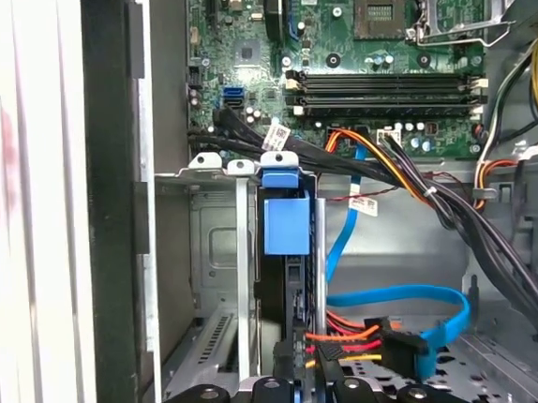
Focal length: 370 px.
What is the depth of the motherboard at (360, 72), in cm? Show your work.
Real size: about 24.3 cm
Edge pixels: (187, 72), (483, 72)
Size in the image = 483 - 187 = 296 px
Distance from the camera = focal length * real size / size in the image = 370 * 24.3 / 296 = 30.4 cm
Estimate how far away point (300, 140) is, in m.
0.244
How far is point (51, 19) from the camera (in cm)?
32.5
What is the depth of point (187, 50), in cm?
30.6
